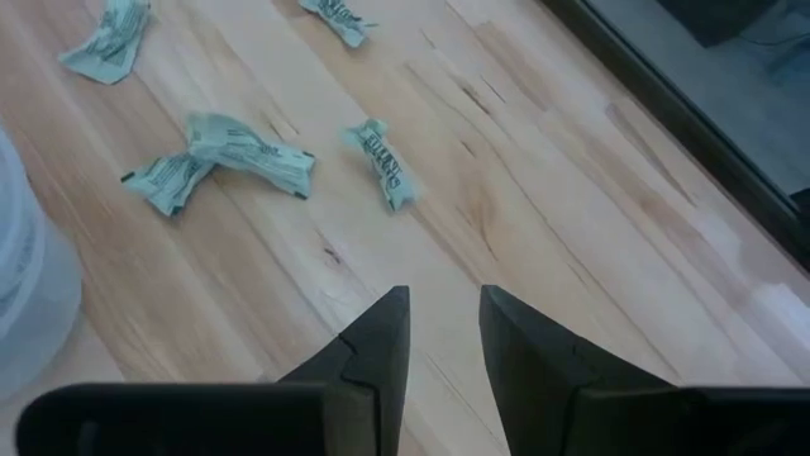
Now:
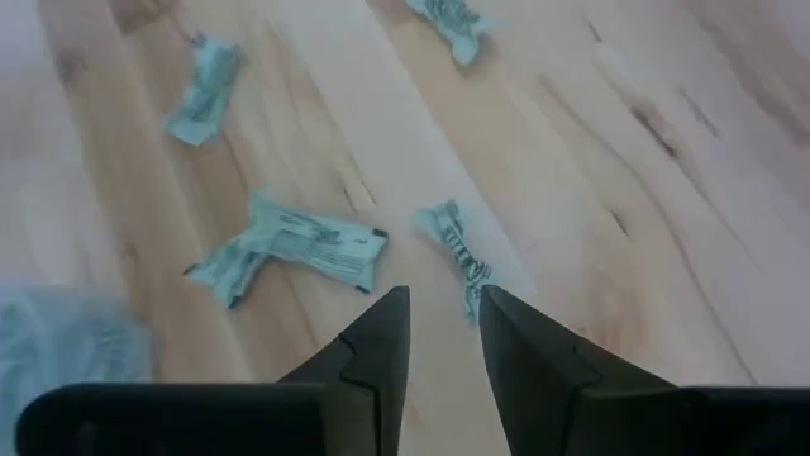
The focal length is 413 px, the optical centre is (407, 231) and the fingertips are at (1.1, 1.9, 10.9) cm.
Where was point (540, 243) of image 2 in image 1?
[423, 157]
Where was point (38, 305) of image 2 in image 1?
out of view
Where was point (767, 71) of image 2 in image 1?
[521, 75]
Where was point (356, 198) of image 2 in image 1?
[281, 129]
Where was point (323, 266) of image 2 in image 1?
[273, 170]
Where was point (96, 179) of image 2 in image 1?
out of view
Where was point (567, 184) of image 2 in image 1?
[433, 125]
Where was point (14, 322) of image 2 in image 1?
out of view
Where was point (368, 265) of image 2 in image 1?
[306, 174]
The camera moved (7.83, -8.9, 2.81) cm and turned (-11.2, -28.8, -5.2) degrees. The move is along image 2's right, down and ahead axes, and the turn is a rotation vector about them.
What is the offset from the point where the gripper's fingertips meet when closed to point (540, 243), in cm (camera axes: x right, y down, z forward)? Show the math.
Match in image 1: (423, 157)
Lens distortion: small
With the camera's turn undone = (423, 157) rotated by (11.2, 28.8, 5.2) degrees = (678, 59)
Disparity in y = 59 − 243 = -184 px
Pixels from centre = 59 − 231 = -172 px
Depth = (focal length × move down − pixels from centre × move ahead) ÷ disparity = (413 × (-8.9) − (-172) × 2.81) ÷ (-184) = (-3675.7 − (-483.32)) ÷ (-184) = -3192.38 ÷ (-184) = 17.3 cm
Right of the camera = (x − centre x) × depth ÷ focal length = (540 − 407) × 17.3 ÷ 413 = 5.6 cm
Down from the camera = (y − centre y) × depth ÷ focal length = (243 − 231) × 17.3 ÷ 413 = 0.5 cm
Offset = (right, down, depth) − fingertips = (5.6, 0.5, 17.3) − (1.1, 1.9, 10.9) = (4.5, -1.4, 6.4) cm
Would closing now pinch that exact spot? no
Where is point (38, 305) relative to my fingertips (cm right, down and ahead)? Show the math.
Match in image 1: out of view, so can't triangulate
Depth ≈ 17.0 cm
Right of the camera ≈ -15.4 cm
Down from the camera ≈ 3.1 cm
Offset = (right, down, depth) − fingertips = (-15.4, 3.1, 17.0) − (1.1, 1.9, 10.9) = (-16.5, 1.2, 6.1) cm
Would closing now pinch that exact spot? no
